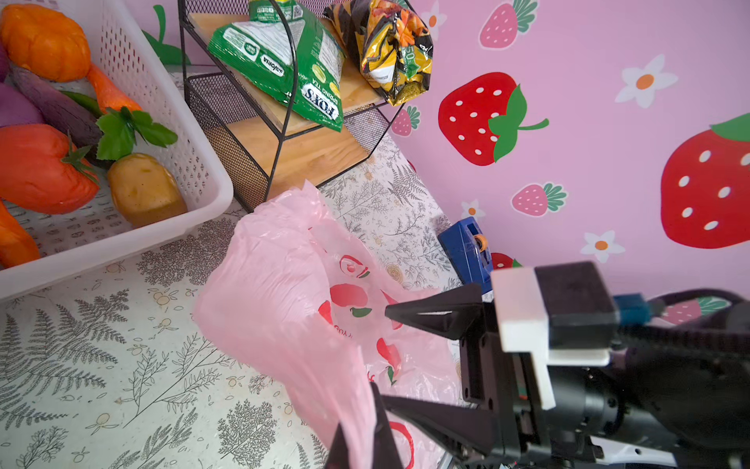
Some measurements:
Select the object farther from the gripper's fingertips: the orange carrot at <110, 98> or the brown potato at <147, 197>.
Answer: the orange carrot
The white perforated plastic basket at <92, 230> remains still. In the picture, must the orange carrot at <110, 98> travel down or up to get to it?
Answer: down
Horizontally speaking, would a leftward step take the gripper away from the white perforated plastic basket at <92, 230>?
Answer: nope
Would advancing the gripper 40cm along its pointing direction leave the fingertips short of the point level with the white perforated plastic basket at <92, 230>?
Answer: nope
